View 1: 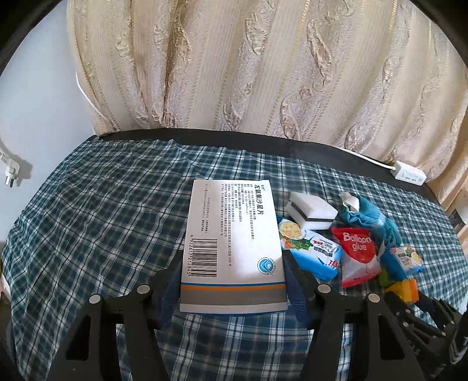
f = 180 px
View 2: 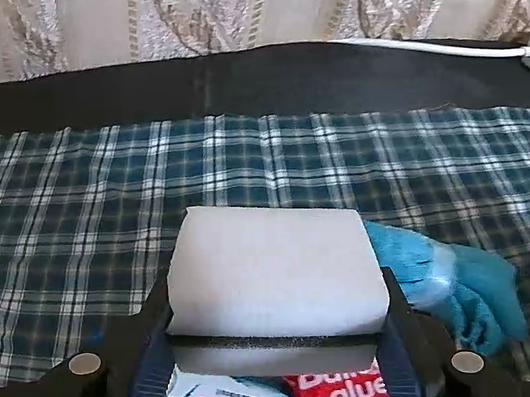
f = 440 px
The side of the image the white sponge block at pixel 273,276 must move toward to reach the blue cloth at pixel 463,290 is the right.
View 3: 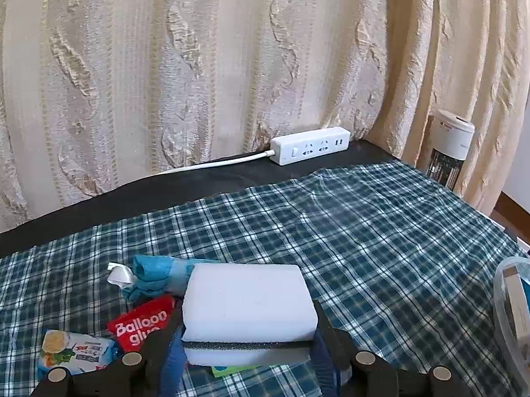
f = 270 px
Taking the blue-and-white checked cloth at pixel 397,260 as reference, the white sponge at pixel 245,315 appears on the left side in the photo.
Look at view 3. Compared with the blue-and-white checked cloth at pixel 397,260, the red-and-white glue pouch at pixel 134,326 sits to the left in the photo.
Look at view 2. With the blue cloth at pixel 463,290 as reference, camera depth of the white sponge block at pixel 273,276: closer.
